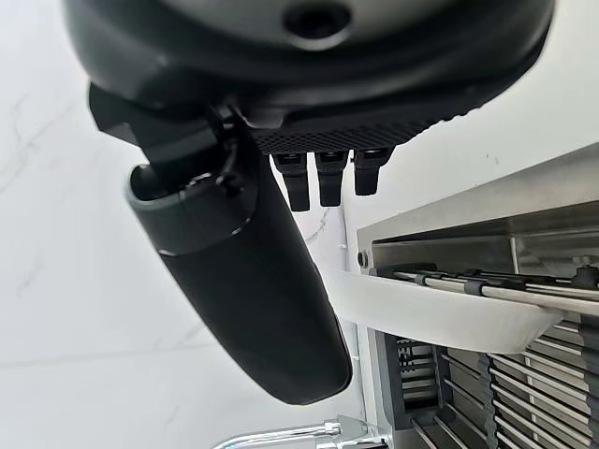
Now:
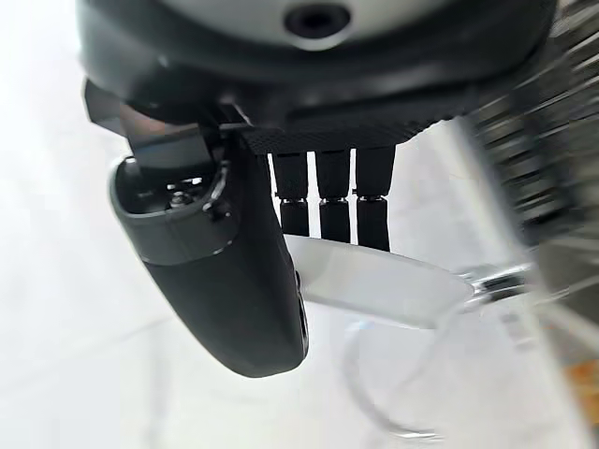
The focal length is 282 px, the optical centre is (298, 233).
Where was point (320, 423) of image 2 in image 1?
out of view
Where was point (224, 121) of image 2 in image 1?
on the gripper
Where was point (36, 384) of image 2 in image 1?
out of view
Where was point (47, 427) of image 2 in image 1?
out of view
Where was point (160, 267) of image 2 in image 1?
on the gripper
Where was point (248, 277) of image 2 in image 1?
on the gripper
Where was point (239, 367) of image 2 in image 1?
on the gripper
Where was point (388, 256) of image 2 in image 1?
moved
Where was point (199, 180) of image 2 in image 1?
moved
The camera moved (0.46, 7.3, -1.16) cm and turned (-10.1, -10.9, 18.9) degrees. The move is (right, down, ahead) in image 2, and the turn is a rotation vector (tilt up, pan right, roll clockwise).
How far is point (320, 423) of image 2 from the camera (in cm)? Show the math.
Same point in image 1: out of view, so can't triangulate
Depth ≈ 47.4 cm
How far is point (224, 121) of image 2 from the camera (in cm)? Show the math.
Same point in image 1: it moves with the camera, so can't triangulate
Depth ≈ 5.2 cm
